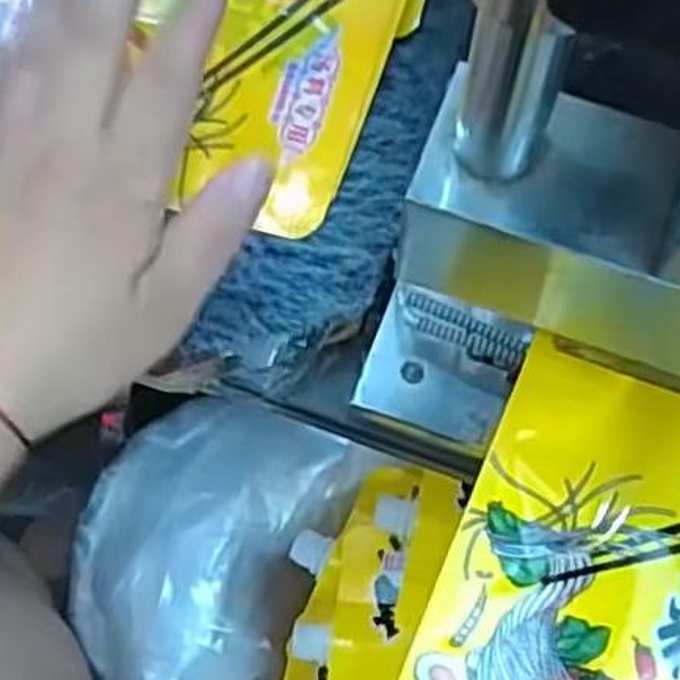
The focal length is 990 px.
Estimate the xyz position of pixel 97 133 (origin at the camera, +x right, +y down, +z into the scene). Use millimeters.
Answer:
(-79, -67, 332)

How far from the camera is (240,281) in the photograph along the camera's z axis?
14.86 inches

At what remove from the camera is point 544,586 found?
0.977 ft

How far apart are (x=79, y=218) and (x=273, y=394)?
0.104 meters

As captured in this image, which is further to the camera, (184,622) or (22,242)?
(184,622)

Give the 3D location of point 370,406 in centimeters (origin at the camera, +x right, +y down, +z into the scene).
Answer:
(1.1, 2.5, 36.9)

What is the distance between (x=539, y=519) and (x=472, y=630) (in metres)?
0.040

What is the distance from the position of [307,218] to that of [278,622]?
0.760 ft

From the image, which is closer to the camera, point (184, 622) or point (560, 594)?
point (560, 594)

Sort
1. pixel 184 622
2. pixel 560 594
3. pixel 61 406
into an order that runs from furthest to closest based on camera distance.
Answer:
pixel 184 622, pixel 61 406, pixel 560 594

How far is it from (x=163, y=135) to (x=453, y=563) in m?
0.168

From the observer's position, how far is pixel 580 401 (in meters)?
0.314

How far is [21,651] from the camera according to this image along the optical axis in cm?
45.5

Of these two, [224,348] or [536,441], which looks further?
[224,348]

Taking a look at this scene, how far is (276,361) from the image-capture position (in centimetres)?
37.8

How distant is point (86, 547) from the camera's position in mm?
539

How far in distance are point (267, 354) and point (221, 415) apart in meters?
0.154

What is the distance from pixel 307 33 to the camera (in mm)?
405

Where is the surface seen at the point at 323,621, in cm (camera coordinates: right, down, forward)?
(-0.8, 13.8, 47.7)

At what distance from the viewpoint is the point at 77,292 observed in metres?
0.321

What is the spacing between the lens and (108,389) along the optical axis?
1.102ft

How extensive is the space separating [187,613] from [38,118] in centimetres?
25.7

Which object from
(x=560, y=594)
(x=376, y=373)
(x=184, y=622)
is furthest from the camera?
(x=184, y=622)
